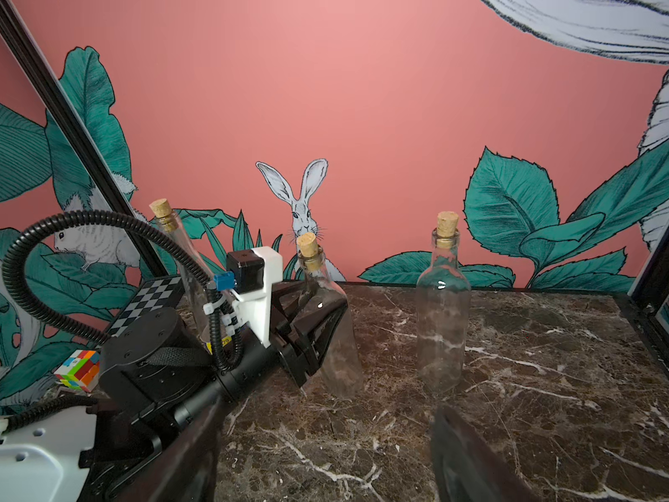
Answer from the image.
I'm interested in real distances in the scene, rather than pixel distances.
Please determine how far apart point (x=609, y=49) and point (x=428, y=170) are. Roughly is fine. about 270 mm
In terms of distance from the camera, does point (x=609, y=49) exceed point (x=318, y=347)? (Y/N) Y
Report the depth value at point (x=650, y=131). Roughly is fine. about 440 mm
